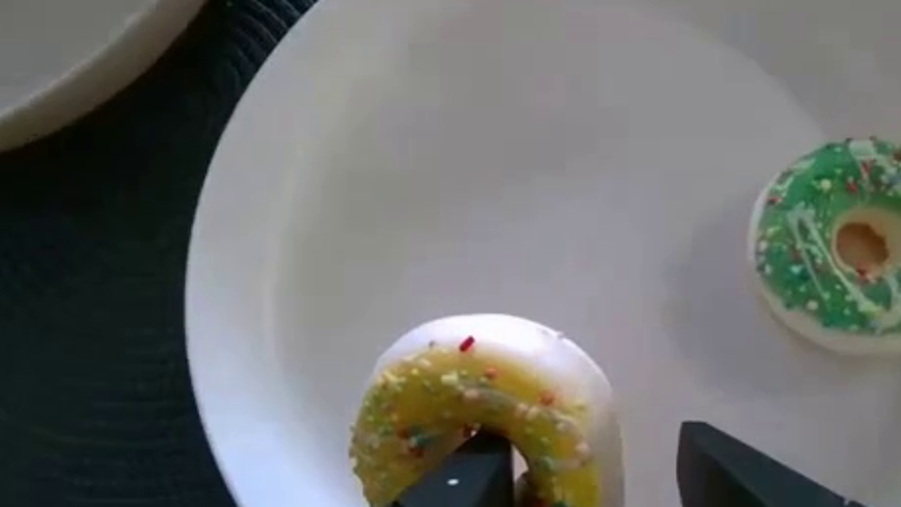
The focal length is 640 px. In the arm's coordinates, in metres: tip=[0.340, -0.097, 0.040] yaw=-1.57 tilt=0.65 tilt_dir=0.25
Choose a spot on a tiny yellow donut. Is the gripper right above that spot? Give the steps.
Tiny yellow donut: pixel (476, 373)
Spot straight below the gripper: (605, 447)
Error right in the image: about -0.016 m
Error up in the image: about 0.009 m
Image right, in the arm's axes = (cos(yaw), sin(yaw)) = (cos(-1.57), sin(-1.57)) = (0.001, -1.000)
Image up, in the arm's axes = (-sin(yaw), cos(yaw)) = (1.000, 0.001)
Move = error right * image right + error up * image up = -0.016 * (0.001, -1.000) + 0.009 * (1.000, 0.001) = (0.009, 0.016) m
Target = tip + move = (0.340, -0.097) + (0.009, 0.016) = (0.349, -0.081) m
Distance to move = sqrt(0.009^2 + 0.016^2) = 0.018 m
Lined up (within 0.02 m)? 0.018 < 0.02, so yes
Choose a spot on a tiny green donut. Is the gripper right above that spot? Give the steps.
Tiny green donut: pixel (870, 235)
Spot straight below the gripper: (605, 447)
Error right in the image: about 0.058 m
Error up in the image: about 0.049 m
Image right, in the arm's axes = (cos(yaw), sin(yaw)) = (cos(-1.57), sin(-1.57)) = (0.001, -1.000)
Image up, in the arm's axes = (-sin(yaw), cos(yaw)) = (1.000, 0.001)
Move = error right * image right + error up * image up = 0.058 * (0.001, -1.000) + 0.049 * (1.000, 0.001) = (0.049, -0.058) m
Target = tip + move = (0.340, -0.097) + (0.049, -0.058) = (0.389, -0.155) m
Distance to move = sqrt(0.049^2 + (-0.058)^2) = 0.076 m
Lined up (within 0.02 m)? 0.076 >= 0.02, so no
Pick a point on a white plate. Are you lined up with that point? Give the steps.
White plate: pixel (505, 144)
Spot straight below the gripper: (605, 447)
Error right in the image: about -0.029 m
Error up in the image: about 0.085 m
Image right, in the arm's axes = (cos(yaw), sin(yaw)) = (cos(-1.57), sin(-1.57)) = (0.001, -1.000)
Image up, in the arm's axes = (-sin(yaw), cos(yaw)) = (1.000, 0.001)
Move = error right * image right + error up * image up = -0.029 * (0.001, -1.000) + 0.085 * (1.000, 0.001) = (0.085, 0.029) m
Target = tip + move = (0.340, -0.097) + (0.085, 0.029) = (0.425, -0.068) m
Distance to move = sqrt(0.085^2 + 0.029^2) = 0.090 m
Lined up (within 0.02 m)? 0.090 >= 0.02, so no
